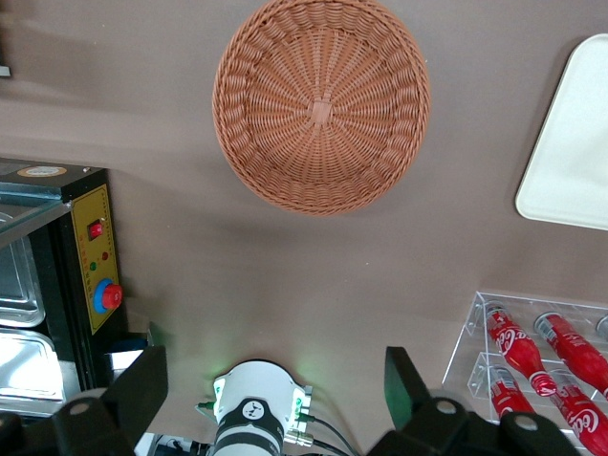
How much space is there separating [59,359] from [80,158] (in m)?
0.332

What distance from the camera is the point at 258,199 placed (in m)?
0.613

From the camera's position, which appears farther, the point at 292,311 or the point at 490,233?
the point at 292,311

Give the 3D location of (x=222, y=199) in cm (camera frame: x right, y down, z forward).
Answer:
(-13.5, -4.7, 61.6)

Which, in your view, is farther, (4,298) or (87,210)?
(4,298)

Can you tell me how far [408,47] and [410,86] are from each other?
0.051 m

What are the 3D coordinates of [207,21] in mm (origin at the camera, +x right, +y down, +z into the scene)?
(-133, -286, 517)

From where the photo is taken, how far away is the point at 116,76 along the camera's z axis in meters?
0.550

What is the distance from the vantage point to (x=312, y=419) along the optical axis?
0.758 meters

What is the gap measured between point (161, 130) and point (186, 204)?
0.123m

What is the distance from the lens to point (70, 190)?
1.684ft

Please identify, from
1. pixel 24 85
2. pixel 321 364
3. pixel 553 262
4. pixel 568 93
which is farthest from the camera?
pixel 321 364

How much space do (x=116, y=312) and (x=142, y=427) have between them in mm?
617

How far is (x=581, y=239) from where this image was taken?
0.611 metres

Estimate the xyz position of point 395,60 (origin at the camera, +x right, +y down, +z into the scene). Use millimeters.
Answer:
(123, -225, 500)

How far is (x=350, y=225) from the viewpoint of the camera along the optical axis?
2.041 ft

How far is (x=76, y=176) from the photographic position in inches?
21.30

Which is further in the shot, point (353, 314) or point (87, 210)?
point (353, 314)

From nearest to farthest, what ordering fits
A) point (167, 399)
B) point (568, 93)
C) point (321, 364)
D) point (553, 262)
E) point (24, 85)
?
point (568, 93) < point (24, 85) < point (553, 262) < point (321, 364) < point (167, 399)

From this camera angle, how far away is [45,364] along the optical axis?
625 mm

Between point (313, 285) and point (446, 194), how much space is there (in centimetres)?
27.6

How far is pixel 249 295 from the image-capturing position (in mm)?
686

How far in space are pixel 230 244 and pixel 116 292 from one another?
208 millimetres
